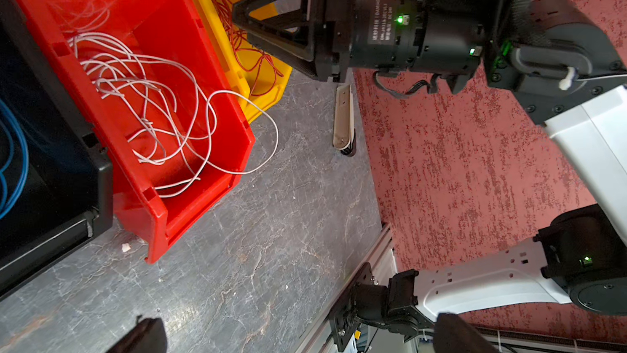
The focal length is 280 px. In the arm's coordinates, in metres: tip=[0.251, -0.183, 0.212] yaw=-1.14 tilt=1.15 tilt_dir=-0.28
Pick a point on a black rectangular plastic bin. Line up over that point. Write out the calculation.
Black rectangular plastic bin: pixel (99, 179)
Going straight down, the gripper lands at: (66, 293)
Gap right in the image ~ -0.019 m, after correcting for the viewing angle (in raw pixels, the point is right of the landing spot)
Gap up in the image ~ 0.065 m
Image right, in the arm's axes = (cos(yaw), sin(yaw)) = (cos(-1.14), sin(-1.14)) = (0.418, -0.909)
Image up, in the arm's axes = (-sin(yaw), cos(yaw)) = (0.909, 0.418)
Move = gap right * image right + gap up * image up = -0.019 * (0.418, -0.909) + 0.065 * (0.909, 0.418) = (0.051, 0.044) m
Goal = tip + move = (0.251, -0.183) + (0.051, 0.044) = (0.302, -0.139) m
Distance to move = sqrt(0.051**2 + 0.044**2) = 0.067 m
Lined up to begin with (within 0.02 m)? 0.067 >= 0.02, so no
